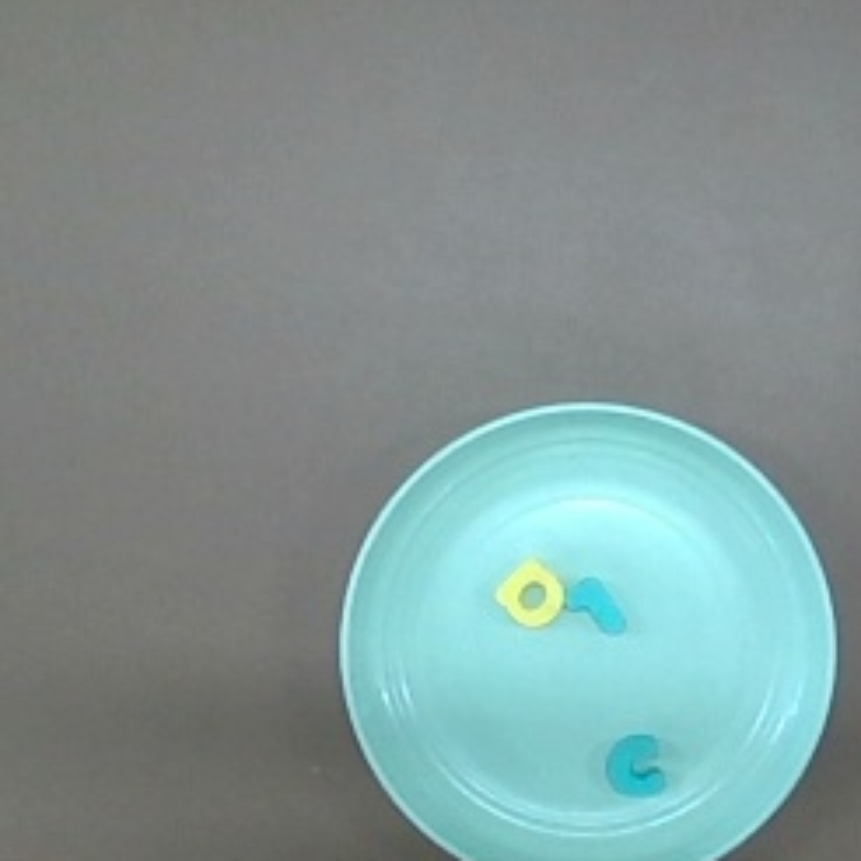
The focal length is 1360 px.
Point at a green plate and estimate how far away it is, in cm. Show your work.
Location: (589, 747)
Opposite edges: (368, 759), (806, 540)
Size in the image = √((806 - 368)² + (759 - 540)²) = 490 px
Physical size ≈ 19.6 cm
Distance from the camera = focal length × physical size / size in the image = 1360 × 19.6 / 490 = 54.4 cm
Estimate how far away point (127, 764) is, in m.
0.574
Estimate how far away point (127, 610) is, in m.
0.572
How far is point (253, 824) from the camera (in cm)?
57.4
